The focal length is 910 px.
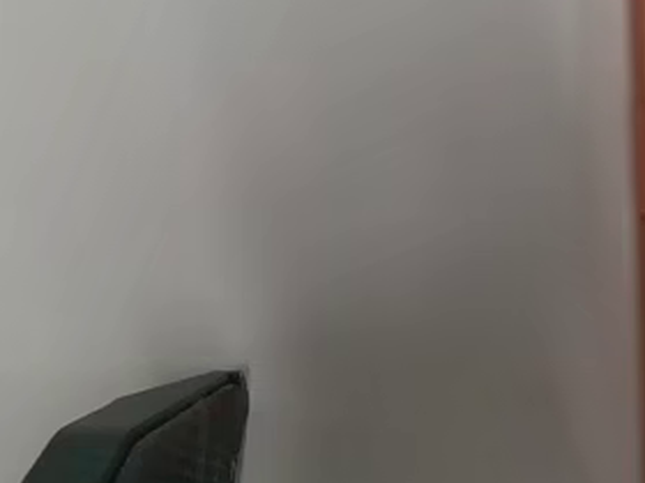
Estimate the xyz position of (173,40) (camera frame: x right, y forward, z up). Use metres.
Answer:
(-0.018, 0.121, 0.025)

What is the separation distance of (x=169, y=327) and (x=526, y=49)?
6.3cm

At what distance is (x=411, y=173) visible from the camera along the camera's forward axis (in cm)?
11.9

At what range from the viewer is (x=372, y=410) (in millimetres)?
106

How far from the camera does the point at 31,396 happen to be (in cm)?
10.4

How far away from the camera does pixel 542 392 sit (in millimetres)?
110

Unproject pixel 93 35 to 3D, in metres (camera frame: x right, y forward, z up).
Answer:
(-0.027, 0.120, 0.025)

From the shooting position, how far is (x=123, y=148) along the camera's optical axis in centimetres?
11.5

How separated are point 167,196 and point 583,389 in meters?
0.06

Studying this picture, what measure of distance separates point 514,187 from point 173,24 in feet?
0.16

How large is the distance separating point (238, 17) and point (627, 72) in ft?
0.18

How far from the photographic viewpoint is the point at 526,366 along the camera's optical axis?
0.11 m

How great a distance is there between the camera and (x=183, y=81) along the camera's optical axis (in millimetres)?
119

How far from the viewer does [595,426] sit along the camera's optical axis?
109 millimetres

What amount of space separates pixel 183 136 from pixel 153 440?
49 mm

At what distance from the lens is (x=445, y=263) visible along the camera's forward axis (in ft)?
0.38

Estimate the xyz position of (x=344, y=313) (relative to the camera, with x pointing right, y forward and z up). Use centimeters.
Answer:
(0.3, 11.0, -0.9)
